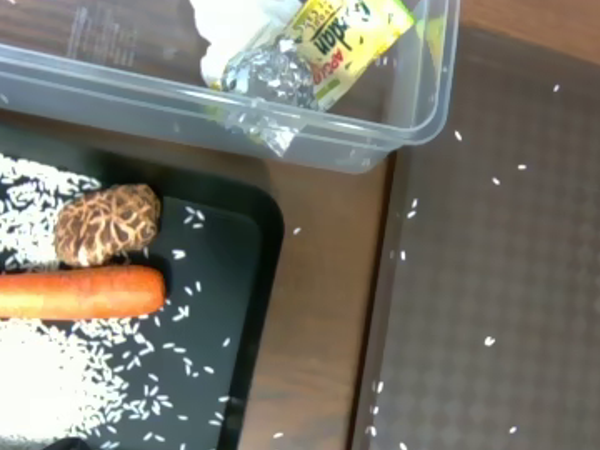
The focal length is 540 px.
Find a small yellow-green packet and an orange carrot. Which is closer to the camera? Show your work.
Small yellow-green packet: at (352, 20), depth: about 33.3 cm
Orange carrot: at (119, 290), depth: about 30.2 cm
Comparison: 30.2 < 33.3
Answer: orange carrot
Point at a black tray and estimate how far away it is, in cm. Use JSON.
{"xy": [234, 249], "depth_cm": 34.0}
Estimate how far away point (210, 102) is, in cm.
26.1
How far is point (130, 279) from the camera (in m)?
0.305
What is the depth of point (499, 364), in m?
0.375
